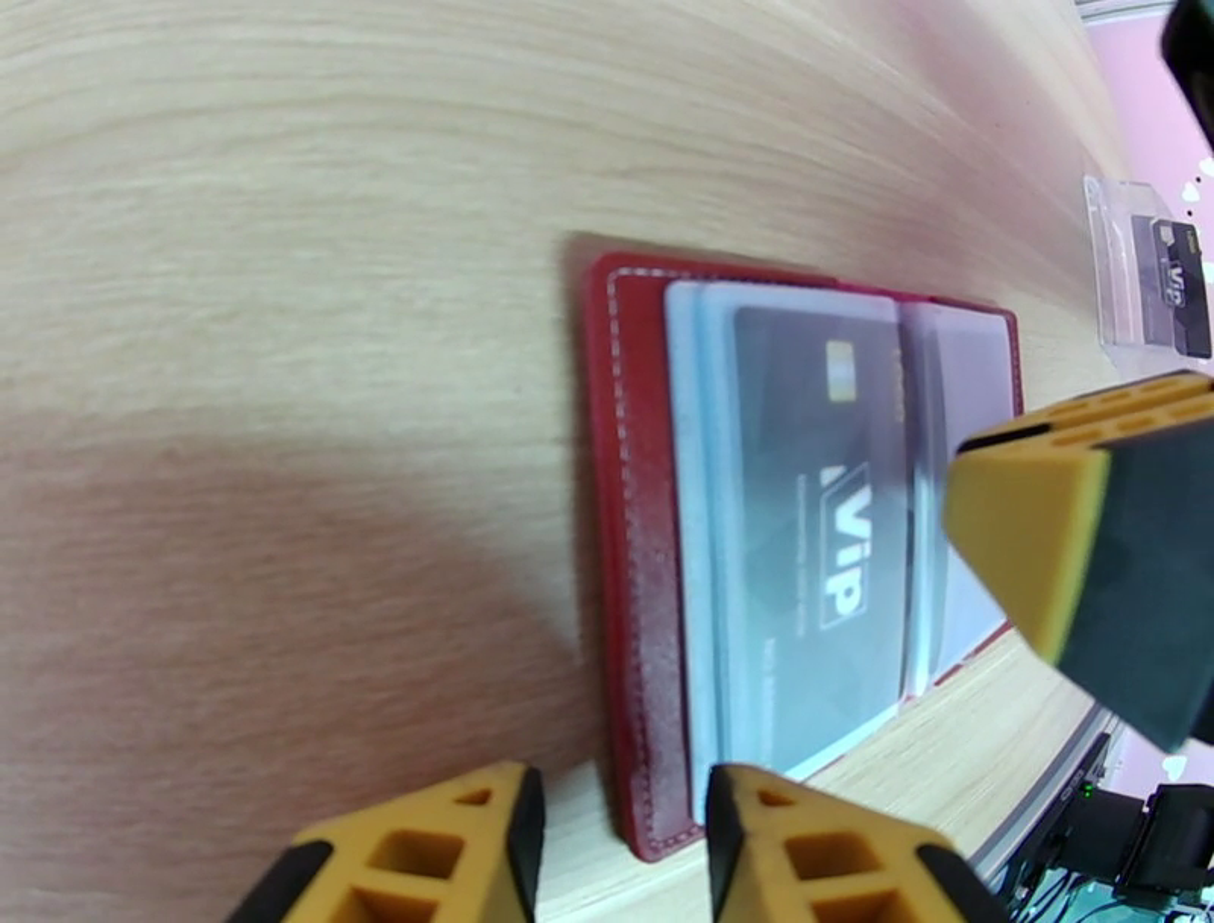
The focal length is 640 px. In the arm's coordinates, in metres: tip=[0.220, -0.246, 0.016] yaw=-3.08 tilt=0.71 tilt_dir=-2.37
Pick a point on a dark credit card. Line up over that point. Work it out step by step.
Dark credit card: at (820, 532)
Spot straight below the gripper: (591, 761)
Offset right in the picture: about 0.041 m
Offset up in the picture: about 0.038 m
Picture right, in the arm's axes = (cos(yaw), sin(yaw)) = (cos(-3.08), sin(-3.08)) = (-0.998, -0.062)
Picture up, in the arm's axes = (-sin(yaw), cos(yaw)) = (0.062, -0.998)
Move = offset right * picture right + offset up * picture up = 0.041 * (-0.998, -0.062) + 0.038 * (0.062, -0.998) = (-0.039, -0.040) m
Goal = tip + move = (0.220, -0.246) + (-0.039, -0.040) = (0.181, -0.286) m
Length of the move = sqrt((-0.039)^2 + (-0.040)^2) = 0.056 m
Lined up before the move (within 0.02 m)? 0.056 >= 0.02, so no
